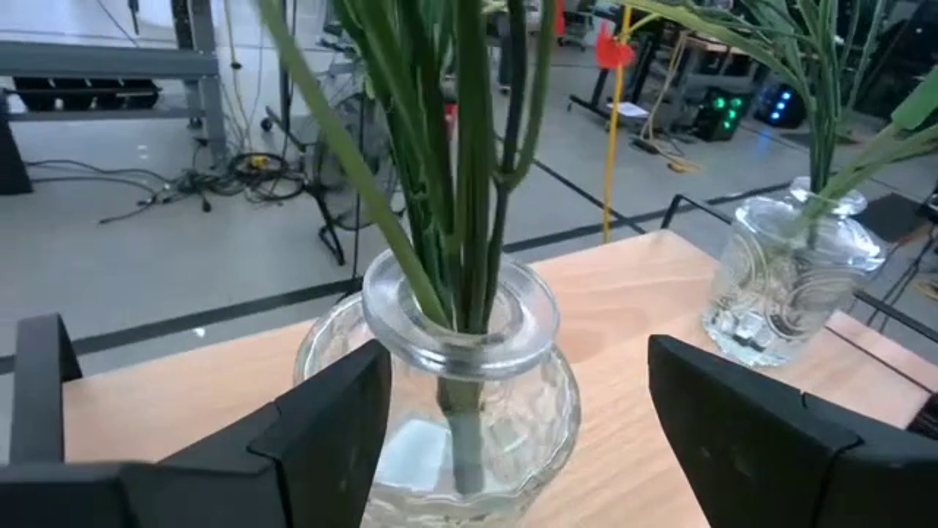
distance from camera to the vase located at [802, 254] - 23.0 cm.
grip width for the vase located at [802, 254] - 6.6 cm.
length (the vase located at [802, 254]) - 9.6 cm.
